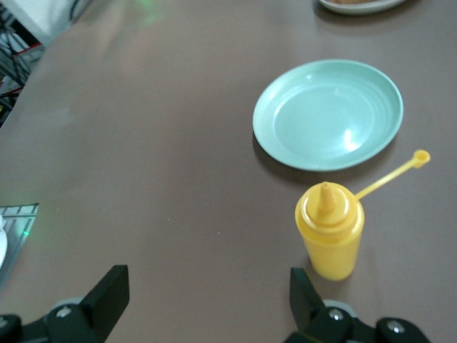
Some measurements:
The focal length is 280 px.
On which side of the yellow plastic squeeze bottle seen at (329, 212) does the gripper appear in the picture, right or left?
left
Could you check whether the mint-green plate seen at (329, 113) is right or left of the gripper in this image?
right
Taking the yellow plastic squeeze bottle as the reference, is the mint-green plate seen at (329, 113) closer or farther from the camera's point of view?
farther
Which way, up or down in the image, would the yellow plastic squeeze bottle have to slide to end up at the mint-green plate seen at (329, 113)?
up
